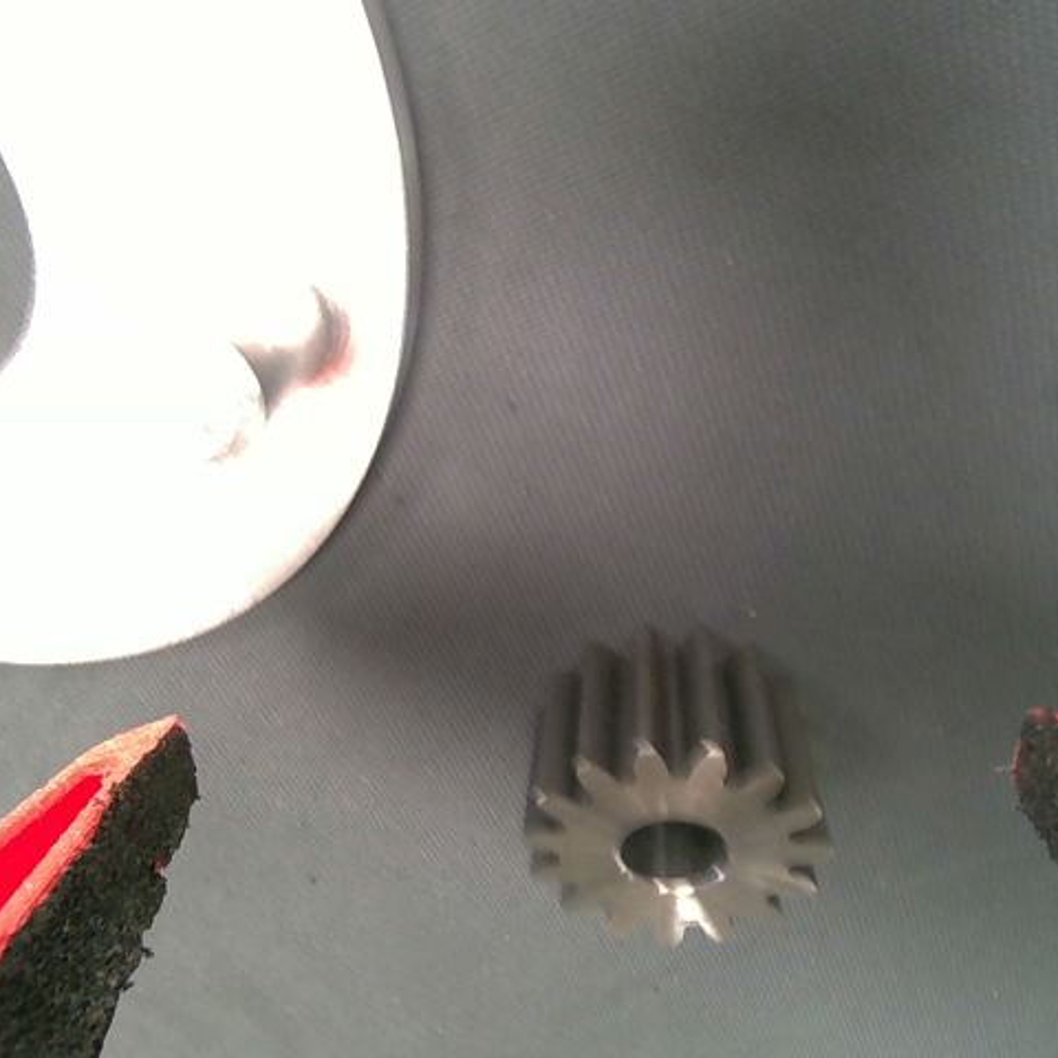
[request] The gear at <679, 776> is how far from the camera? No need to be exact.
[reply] Around 11 cm.
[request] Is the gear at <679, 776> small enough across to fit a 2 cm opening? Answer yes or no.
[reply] no
